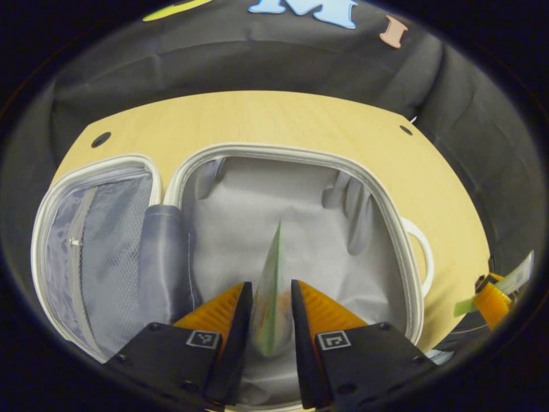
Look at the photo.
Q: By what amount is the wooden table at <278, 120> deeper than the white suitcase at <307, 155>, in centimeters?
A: 18.1
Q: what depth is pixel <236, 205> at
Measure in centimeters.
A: 21.9
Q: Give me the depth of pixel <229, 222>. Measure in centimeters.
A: 21.0
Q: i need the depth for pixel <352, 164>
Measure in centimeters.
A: 19.0
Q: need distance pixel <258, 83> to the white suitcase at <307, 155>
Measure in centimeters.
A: 63.7
